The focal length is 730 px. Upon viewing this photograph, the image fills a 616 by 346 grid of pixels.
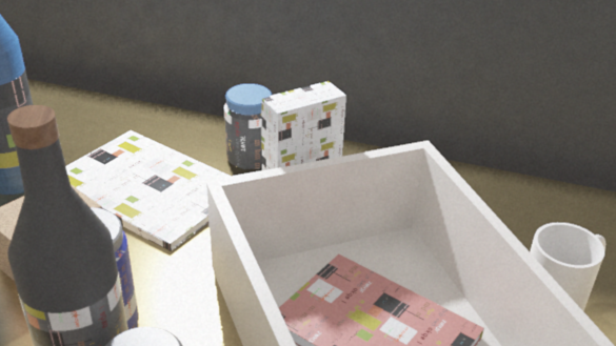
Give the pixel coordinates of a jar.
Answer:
[244,125]

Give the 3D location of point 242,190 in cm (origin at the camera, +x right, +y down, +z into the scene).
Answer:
(-6.8, 1.9, 76.8)

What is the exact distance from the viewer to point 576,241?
2.501 feet

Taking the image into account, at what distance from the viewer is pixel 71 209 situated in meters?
0.541

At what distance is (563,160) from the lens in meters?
1.030

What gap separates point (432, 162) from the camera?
2.664 feet

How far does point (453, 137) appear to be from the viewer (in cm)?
106.3

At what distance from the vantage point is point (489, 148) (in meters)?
1.056

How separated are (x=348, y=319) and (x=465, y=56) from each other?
433 millimetres

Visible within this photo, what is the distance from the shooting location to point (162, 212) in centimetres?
88.7

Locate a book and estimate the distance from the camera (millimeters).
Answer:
(146,187), 928 millimeters

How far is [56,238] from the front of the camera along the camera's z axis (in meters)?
0.537

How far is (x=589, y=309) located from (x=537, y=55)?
353 mm

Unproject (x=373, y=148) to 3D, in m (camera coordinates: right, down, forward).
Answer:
(0.094, -0.035, 1.040)

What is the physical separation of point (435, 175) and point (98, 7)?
0.608 metres
